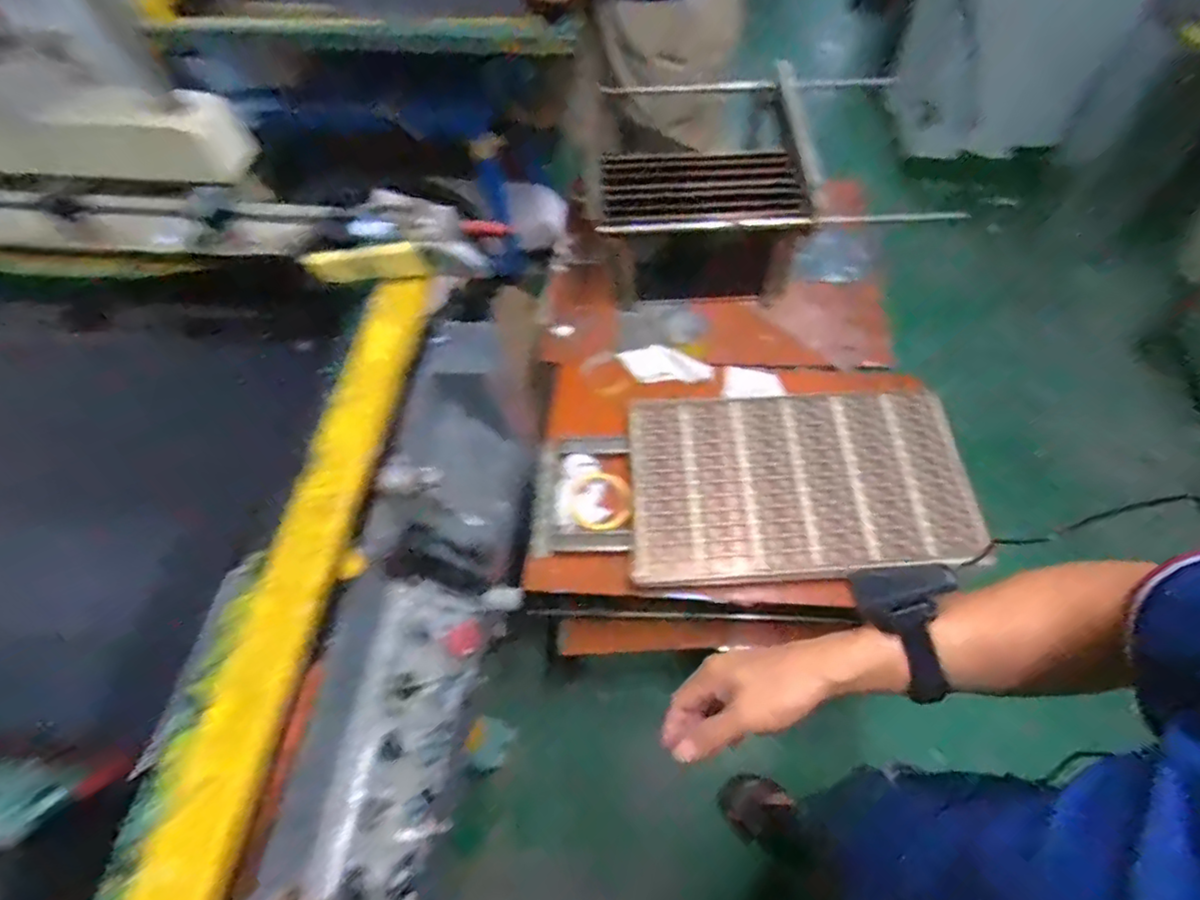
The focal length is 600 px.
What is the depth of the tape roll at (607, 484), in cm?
94.4
